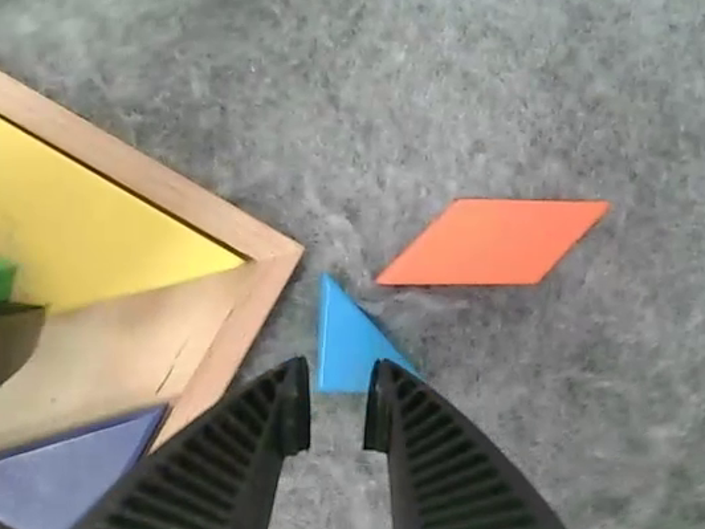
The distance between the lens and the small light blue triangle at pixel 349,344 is 172 mm.
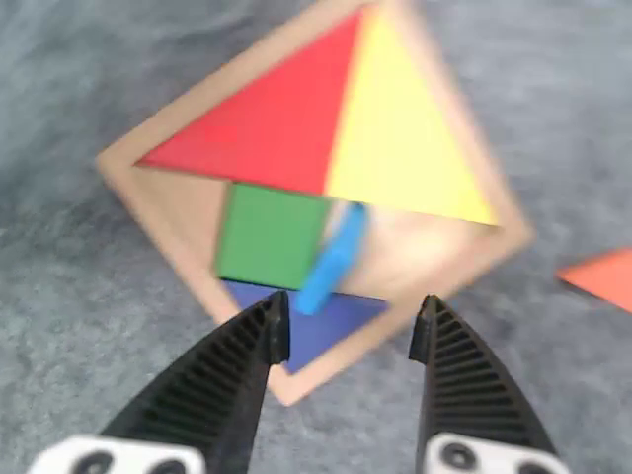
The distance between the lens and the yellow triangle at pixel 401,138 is 167 mm.
